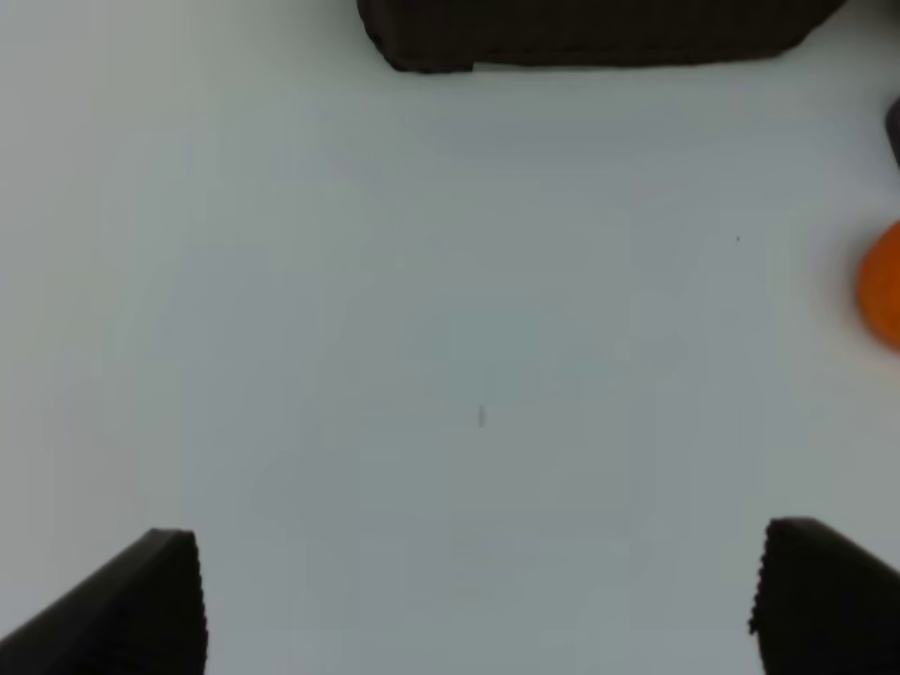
### How far sideways must you move the gripper to be aligned with the brown basket at (591, 33)?
1: 0.068 meters left
2: 0.068 meters right
2: 0.068 meters right

### Would a 0.19 meters advance of the TCP along its approach vector fall short of the brown basket at (591, 33)?
1: Yes
2: No
1: Yes

### The brown basket at (591, 33): how far above or below the gripper axis, as the wrist camera sees it?
1: 0.049 meters up
2: 0.049 meters down
1: 0.049 meters up

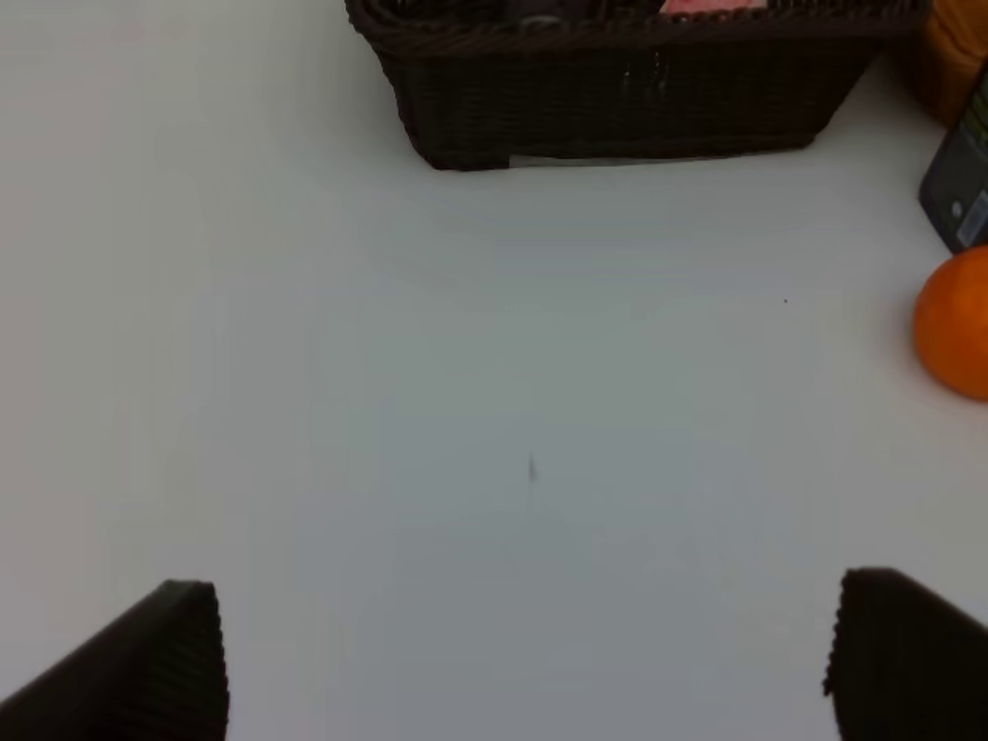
### How far sideways must you move the gripper to be aligned with the dark brown basket at (618, 93)?
1: 0.061 meters right
2: 0.061 meters left
1: 0.061 meters right

### Would a 0.2 meters advance of the TCP along its approach vector fall short of the dark brown basket at (618, 93)?
1: Yes
2: No
1: Yes

### The dark brown basket at (618, 93): how far above or below the gripper axis, as the wrist camera sees it, in meters?
0.018 meters up

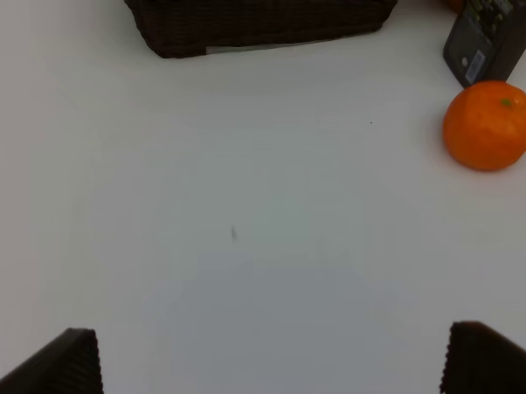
### How far sideways must you move the gripper to be aligned with the grey bottle at (490, 38)?
1: 0.195 meters right
2: 0.195 meters left
1: 0.195 meters right

### Would a 0.65 meters advance of the TCP along its approach vector fall short of the orange at (488, 126)?
1: No
2: Yes
1: No

### The grey bottle at (490, 38): how far above or below the gripper axis, as the wrist camera sees it?
1: 0.034 meters down
2: 0.034 meters up
2: 0.034 meters up

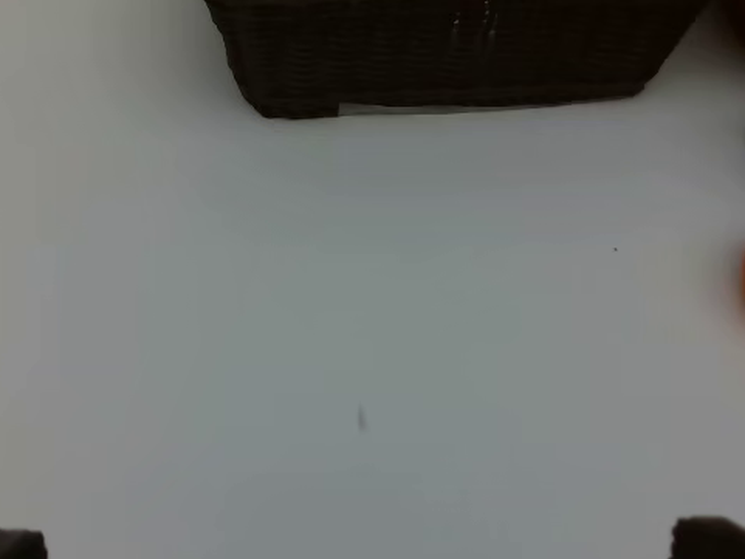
### How far sideways must you move the gripper to be aligned with the dark basket at (448, 42)?
1: 0.061 meters right
2: 0.061 meters left
1: 0.061 meters right

### Would a 0.2 meters advance of the TCP along its approach vector fall short of the dark basket at (448, 42)?
1: No
2: Yes
2: Yes

### The dark basket at (448, 42): how far above or below the gripper axis, as the wrist camera sees it, in meters?
0.017 meters up

